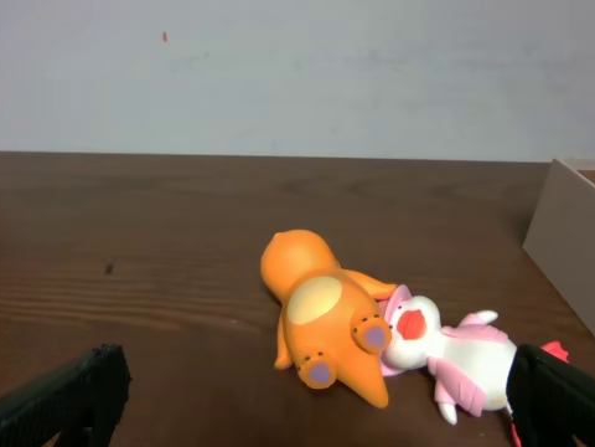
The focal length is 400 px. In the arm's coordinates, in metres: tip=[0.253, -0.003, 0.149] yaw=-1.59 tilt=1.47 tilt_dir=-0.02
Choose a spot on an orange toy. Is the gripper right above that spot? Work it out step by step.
Orange toy: pixel (335, 333)
Going straight down, the gripper lands: below the picture
Error right in the picture ≈ 0.017 m
Error up in the picture ≈ 0.109 m
Picture right, in the arm's axes = (cos(yaw), sin(yaw)) = (cos(-1.59), sin(-1.59)) = (-0.019, -1.000)
Picture up, in the arm's axes = (-sin(yaw), cos(yaw)) = (1.000, -0.019)
Move = error right · picture right + error up · picture up = 0.017 · (-0.019, -1.000) + 0.109 · (1.000, -0.019) = (0.109, -0.019) m
Target = tip + move = (0.253, -0.003) + (0.109, -0.019) = (0.362, -0.022) m
Length of the move = √(0.109² + (-0.019)²) = 0.111 m
Lined up (within 0.02 m)? 0.111 ≥ 0.02, so no
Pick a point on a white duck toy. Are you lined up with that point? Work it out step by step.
White duck toy: pixel (466, 353)
Going straight down, the gripper lands: below the picture
Error right in the picture ≈ 0.102 m
Error up in the picture ≈ 0.111 m
Picture right, in the arm's axes = (cos(yaw), sin(yaw)) = (cos(-1.59), sin(-1.59)) = (-0.019, -1.000)
Picture up, in the arm's axes = (-sin(yaw), cos(yaw)) = (1.000, -0.019)
Move = error right · picture right + error up · picture up = 0.102 · (-0.019, -1.000) + 0.111 · (1.000, -0.019) = (0.109, -0.104) m
Target = tip + move = (0.253, -0.003) + (0.109, -0.104) = (0.362, -0.107) m
Length of the move = √(0.109² + (-0.104)²) = 0.151 m
Lined up (within 0.02 m)? 0.151 ≥ 0.02, so no
